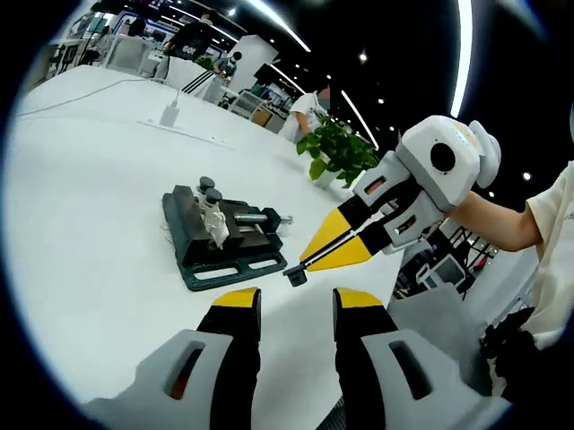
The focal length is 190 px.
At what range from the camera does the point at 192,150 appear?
353mm

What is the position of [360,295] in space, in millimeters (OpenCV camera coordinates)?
(36, 48, 93)

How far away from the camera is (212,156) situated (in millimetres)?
396

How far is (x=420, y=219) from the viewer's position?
0.451ft

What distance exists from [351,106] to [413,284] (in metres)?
5.136

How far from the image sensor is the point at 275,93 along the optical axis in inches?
194.19

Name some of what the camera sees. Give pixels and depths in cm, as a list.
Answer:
- green plant [340,148]: 72.1 cm
- small dark rubber stopper [297,276]: 13.3 cm

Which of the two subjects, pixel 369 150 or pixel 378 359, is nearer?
pixel 378 359

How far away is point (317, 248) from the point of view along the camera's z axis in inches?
5.43

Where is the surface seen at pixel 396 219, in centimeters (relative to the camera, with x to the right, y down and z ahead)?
(8.4, 0.9, 14.0)

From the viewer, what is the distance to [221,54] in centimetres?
359.8

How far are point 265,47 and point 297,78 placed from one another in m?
1.470

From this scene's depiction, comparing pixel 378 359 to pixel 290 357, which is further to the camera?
pixel 290 357

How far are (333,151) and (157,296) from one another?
727 mm

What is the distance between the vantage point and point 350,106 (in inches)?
198.71

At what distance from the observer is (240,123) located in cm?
89.6

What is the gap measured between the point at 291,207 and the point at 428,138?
362 mm

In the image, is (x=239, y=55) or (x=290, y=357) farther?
(x=239, y=55)
